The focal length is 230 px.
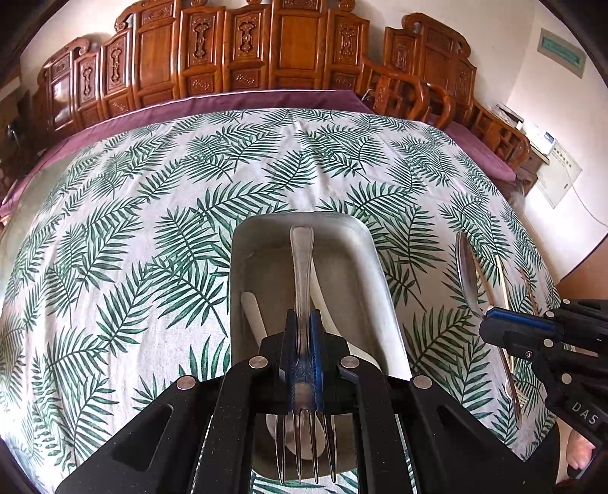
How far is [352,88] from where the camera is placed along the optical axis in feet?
3.113

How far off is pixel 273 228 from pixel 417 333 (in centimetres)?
18.0

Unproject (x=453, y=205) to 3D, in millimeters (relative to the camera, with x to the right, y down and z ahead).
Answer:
(263, -94, 343)

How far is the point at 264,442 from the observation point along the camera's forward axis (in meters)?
0.141

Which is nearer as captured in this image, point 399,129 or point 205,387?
point 205,387

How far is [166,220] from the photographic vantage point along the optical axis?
257 millimetres

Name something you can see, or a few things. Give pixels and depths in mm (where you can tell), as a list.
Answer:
- leaf-print counter [152,228]: 247 mm
- fork [302,266]

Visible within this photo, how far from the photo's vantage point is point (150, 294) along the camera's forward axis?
0.666 ft

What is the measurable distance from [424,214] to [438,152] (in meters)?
0.290

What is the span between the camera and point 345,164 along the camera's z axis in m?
0.359

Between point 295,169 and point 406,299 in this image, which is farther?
point 295,169

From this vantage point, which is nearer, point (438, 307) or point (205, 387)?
point (205, 387)

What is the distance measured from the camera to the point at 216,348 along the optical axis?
185 mm

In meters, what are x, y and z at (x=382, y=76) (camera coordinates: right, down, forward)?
(0.329, -0.761, 0.716)

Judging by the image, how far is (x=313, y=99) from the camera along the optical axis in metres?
0.825

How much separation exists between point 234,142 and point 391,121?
16.02 inches

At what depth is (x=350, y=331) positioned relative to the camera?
206 millimetres

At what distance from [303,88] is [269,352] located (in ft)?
3.974
